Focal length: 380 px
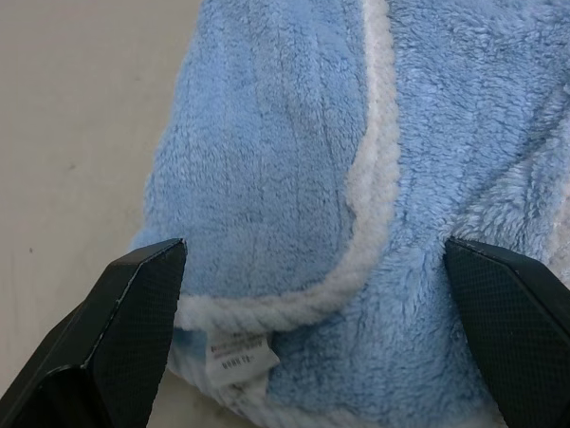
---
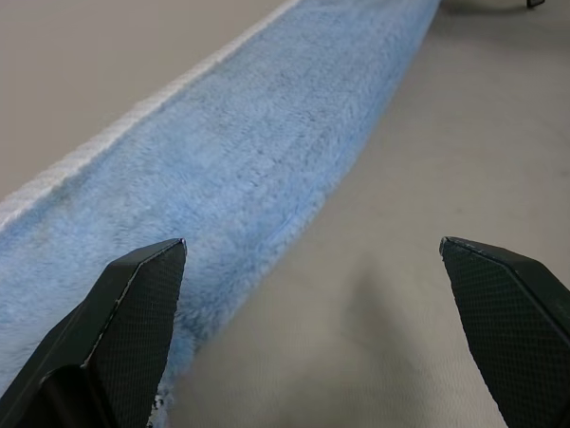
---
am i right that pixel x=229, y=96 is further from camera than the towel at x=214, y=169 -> Yes
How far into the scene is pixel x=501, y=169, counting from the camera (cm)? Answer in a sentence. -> I'd estimate 17.5 centimetres.
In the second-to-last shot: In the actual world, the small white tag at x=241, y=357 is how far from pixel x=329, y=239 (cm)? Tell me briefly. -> approx 3.7 centimetres
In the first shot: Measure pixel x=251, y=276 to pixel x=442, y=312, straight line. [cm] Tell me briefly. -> approx 4.8 centimetres
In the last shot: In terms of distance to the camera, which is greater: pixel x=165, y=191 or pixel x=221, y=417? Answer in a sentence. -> Pixel x=165, y=191 is the farther one.
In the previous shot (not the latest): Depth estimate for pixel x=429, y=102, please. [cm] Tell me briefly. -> 10.7 centimetres or so.
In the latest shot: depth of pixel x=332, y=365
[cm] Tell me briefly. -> Depth: 11.9 centimetres.
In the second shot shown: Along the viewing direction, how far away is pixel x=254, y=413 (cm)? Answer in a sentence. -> Its depth is about 11.0 centimetres.
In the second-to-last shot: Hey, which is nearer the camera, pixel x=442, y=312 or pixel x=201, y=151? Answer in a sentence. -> That's pixel x=442, y=312.
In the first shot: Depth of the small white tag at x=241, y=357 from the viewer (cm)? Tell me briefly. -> Close to 9.1 centimetres.
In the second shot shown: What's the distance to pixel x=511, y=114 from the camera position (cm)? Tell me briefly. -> Around 20.2 centimetres.
